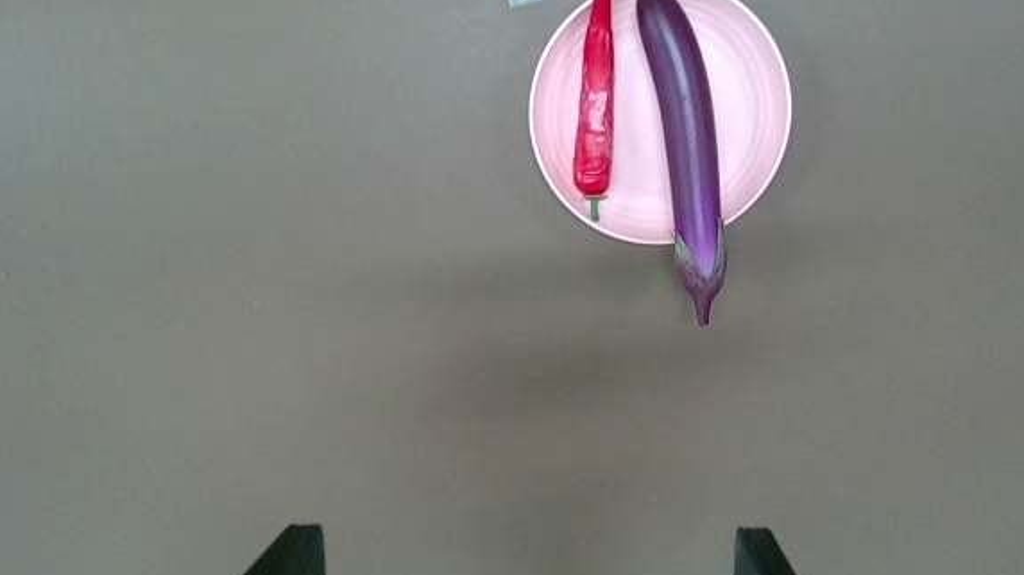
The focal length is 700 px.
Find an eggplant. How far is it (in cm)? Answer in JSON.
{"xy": [672, 49], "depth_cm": 49.1}
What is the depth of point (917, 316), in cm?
57.9
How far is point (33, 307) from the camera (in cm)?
61.2
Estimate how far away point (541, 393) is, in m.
0.611
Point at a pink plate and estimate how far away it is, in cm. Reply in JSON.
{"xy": [740, 52], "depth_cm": 52.6}
